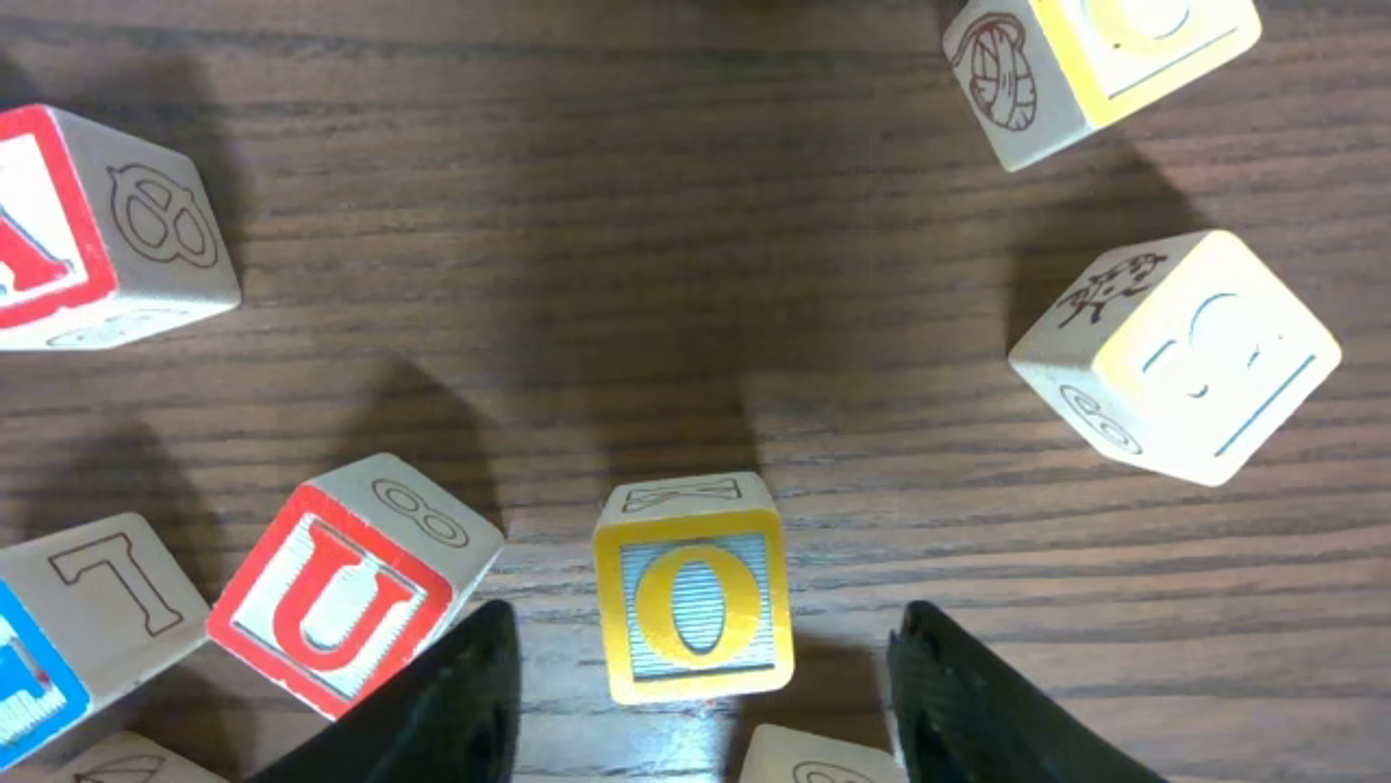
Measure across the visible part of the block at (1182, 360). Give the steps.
Real size ≈ 4.0 cm
Opposite edges: (1090, 268), (1262, 440)
Size in pixels = √((1262 − 1090)² + (440 − 268)²) = 243 px
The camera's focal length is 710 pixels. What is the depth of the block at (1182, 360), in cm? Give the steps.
Depth = focal length × real size / size in pixels = 710 × 4.0 / 243 = 11.7 cm
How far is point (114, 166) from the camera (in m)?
0.111
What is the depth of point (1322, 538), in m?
0.142
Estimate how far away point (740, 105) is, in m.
0.134
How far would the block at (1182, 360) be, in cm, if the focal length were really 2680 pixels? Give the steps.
Depth = focal length × real size / size in pixels = 2680 × 4.0 / 243 = 44.1 cm
